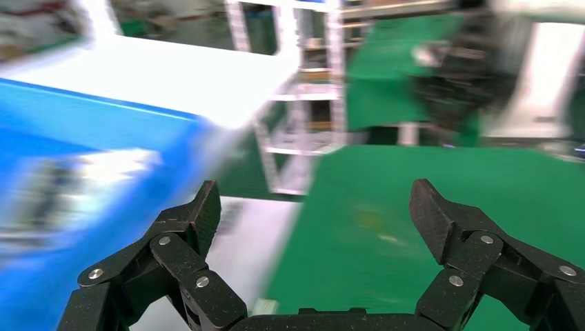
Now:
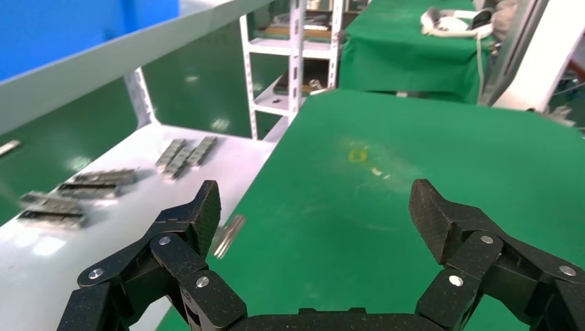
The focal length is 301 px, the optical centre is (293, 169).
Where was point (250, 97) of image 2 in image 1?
[263, 141]
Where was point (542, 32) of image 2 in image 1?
[540, 43]
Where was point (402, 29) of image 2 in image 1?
[400, 64]
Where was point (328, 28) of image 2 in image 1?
[327, 69]
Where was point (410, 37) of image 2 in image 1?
[408, 72]
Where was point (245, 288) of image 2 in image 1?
out of view
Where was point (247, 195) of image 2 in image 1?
[274, 276]
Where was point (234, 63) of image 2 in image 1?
hidden
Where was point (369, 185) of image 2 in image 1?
[384, 252]
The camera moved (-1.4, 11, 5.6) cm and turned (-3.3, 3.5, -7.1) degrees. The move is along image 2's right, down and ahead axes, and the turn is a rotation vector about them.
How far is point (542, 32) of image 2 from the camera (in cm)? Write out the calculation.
Match in image 1: (540, 43)
Lens distortion: small
Corrected for the turn = (540, 43) rotated by (3.3, -3.5, 7.1) degrees = (530, 59)
Disparity in y = 59 − 32 = 27 px
Pixels from centre = 59 − 169 = -110 px
Depth = (focal length × move down − pixels from centre × move ahead) / disparity = (301 × 11 − (-110) × 5.6) / 27 = (3311 − (-616)) / 27 = 3927 / 27 = 145.4 cm
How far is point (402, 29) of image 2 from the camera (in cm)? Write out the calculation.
Match in image 1: (400, 64)
Lens distortion: small
Corrected for the turn = (400, 64) rotated by (3.3, -3.5, 7.1) degrees = (395, 60)
Disparity in y = 60 − 29 = 31 px
Pixels from centre = 60 − 169 = -109 px
Depth = (focal length × move down − pixels from centre × move ahead) / disparity = (301 × 11 − (-109) × 5.6) / 31 = (3311 − (-610.4)) / 31 = 3921.4 / 31 = 126.5 cm
